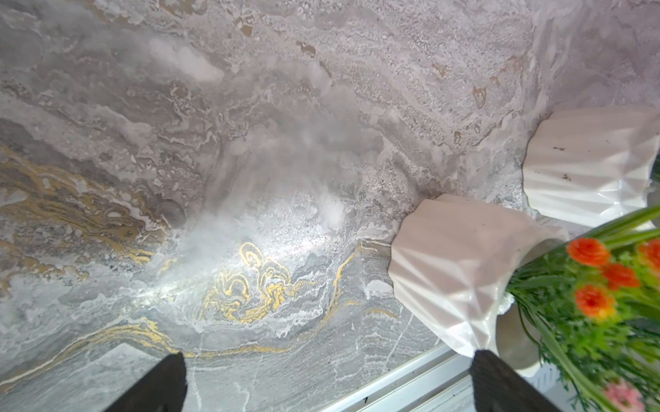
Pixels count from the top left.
Operator: Give me the range from the camera to pixel (146, 60).
Robot: 13.6 cm
Operator: Estimate depth: pixel (460, 402).
Robot: 28.5 cm
Operator: Which one is deeper in the image, pixel (386, 312) or pixel (430, 384)?
Robot: pixel (430, 384)
Operator: Which of pixel (616, 201) and pixel (27, 222) is the camera farther from?
Robot: pixel (616, 201)
Operator: what depth is pixel (43, 219) at
Robot: 13.3 cm
